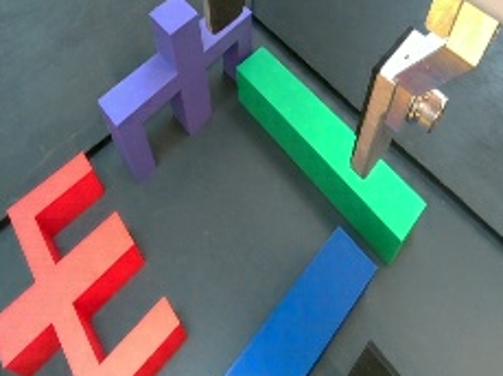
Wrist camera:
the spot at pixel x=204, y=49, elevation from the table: 0.067 meters
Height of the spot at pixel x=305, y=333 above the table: 0.037 meters
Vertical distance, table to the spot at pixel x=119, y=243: 0.030 meters
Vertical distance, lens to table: 0.281 meters
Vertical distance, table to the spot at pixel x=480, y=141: 0.039 meters
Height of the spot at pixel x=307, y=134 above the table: 0.037 meters
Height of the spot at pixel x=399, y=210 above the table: 0.037 meters
